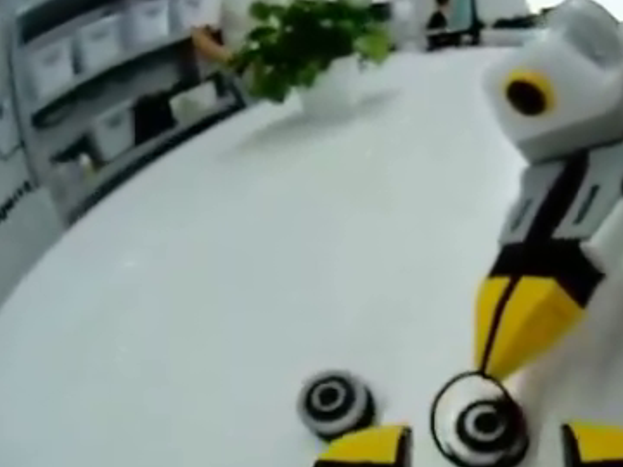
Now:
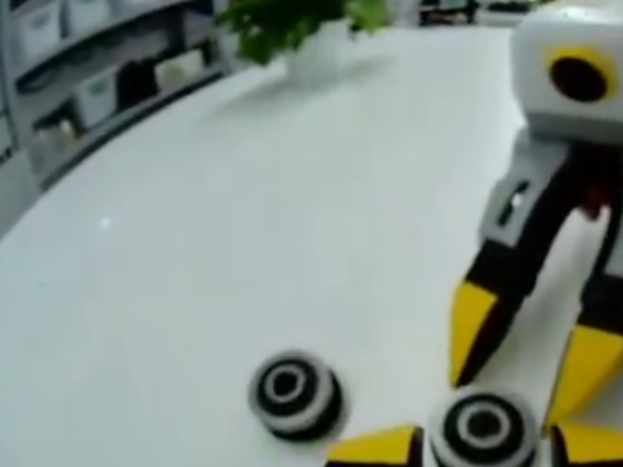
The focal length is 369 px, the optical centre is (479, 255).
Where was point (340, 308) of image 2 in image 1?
[369, 331]
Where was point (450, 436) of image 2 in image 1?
[464, 431]
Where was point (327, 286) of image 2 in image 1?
[357, 312]
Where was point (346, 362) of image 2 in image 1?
[375, 376]
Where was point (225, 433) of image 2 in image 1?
[273, 440]
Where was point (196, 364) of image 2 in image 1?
[243, 383]
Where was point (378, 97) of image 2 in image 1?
[391, 130]
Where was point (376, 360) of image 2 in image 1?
[402, 373]
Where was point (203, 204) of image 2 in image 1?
[235, 241]
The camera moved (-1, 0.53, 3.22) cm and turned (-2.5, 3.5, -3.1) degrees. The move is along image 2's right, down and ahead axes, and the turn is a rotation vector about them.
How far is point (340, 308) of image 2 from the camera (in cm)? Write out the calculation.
Match in image 1: (369, 331)
Lens distortion: too large to triangulate
Depth by eye ~ 19.8 cm
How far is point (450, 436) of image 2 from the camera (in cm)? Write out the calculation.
Match in image 1: (464, 431)
Lens distortion: too large to triangulate
Depth by eye ~ 12.7 cm
